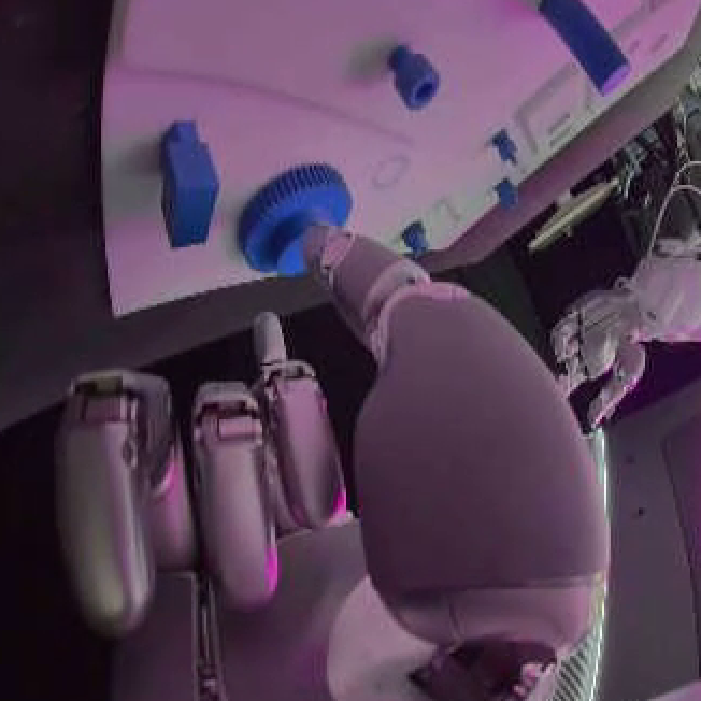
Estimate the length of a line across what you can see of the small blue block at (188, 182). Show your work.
True size ~ 3.3 cm
Opposite edges: (184, 120), (194, 245)
Size in the image = sqrt((194 - 184)**2 + (245 - 120)**2) = 125 px
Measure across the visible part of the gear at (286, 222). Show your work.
True size ~ 5.4 cm
Opposite edges: (249, 264), (334, 171)
Size in the image = sqrt((334 - 249)**2 + (264 - 171)**2) = 126 px
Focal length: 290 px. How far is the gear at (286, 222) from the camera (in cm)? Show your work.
Distance from the camera = focal length * true size / size in the image = 290 * 5.4 / 126 = 12.4 cm
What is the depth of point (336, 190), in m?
0.128
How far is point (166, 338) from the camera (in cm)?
18.9
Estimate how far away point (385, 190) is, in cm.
17.7
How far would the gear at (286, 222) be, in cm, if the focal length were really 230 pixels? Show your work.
Distance from the camera = focal length * true size / size in the image = 230 * 5.4 / 126 = 9.9 cm
